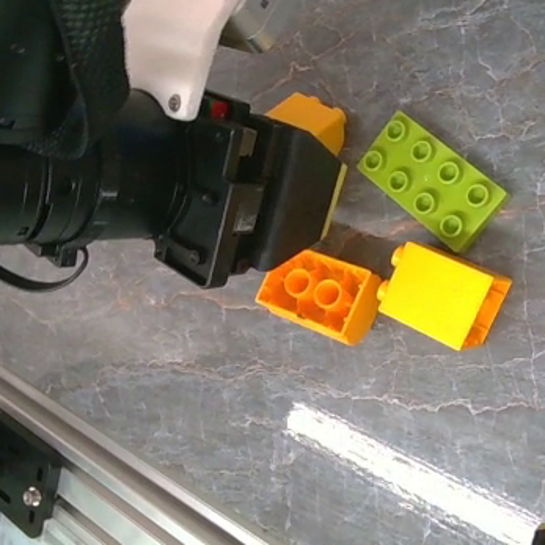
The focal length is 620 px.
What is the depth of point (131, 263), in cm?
39.1
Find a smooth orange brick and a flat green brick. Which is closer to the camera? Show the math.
Smooth orange brick: pixel (445, 292), depth ≈ 24.2 cm
Flat green brick: pixel (432, 181), depth ≈ 26.7 cm
Compare the depths: 24.2 < 26.7
Closer to the camera: smooth orange brick
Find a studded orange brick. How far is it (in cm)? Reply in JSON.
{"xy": [319, 296], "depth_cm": 27.7}
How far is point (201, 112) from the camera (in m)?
0.222
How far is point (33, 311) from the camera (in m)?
0.453
